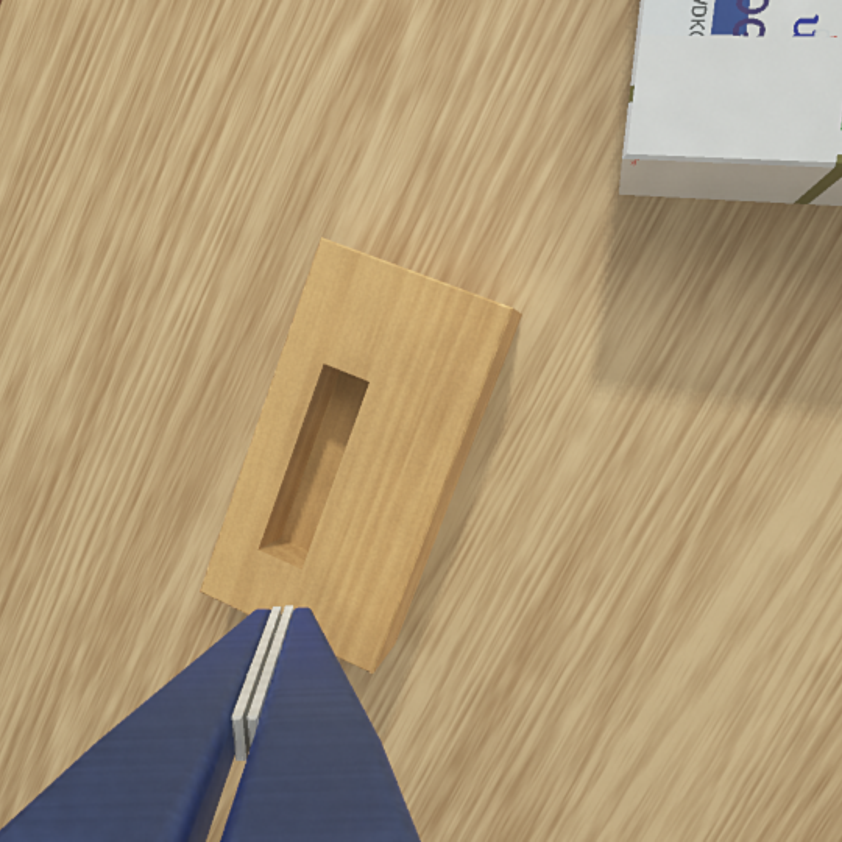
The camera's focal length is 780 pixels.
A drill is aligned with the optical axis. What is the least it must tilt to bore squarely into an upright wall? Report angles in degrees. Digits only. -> 76
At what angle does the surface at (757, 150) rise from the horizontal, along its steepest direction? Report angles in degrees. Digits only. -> 1
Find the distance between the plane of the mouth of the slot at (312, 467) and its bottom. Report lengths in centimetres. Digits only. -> 1.4
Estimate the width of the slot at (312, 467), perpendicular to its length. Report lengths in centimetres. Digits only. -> 1.3
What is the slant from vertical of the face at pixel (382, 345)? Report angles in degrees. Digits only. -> 90
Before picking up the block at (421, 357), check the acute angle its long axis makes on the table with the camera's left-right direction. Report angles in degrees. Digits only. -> 69
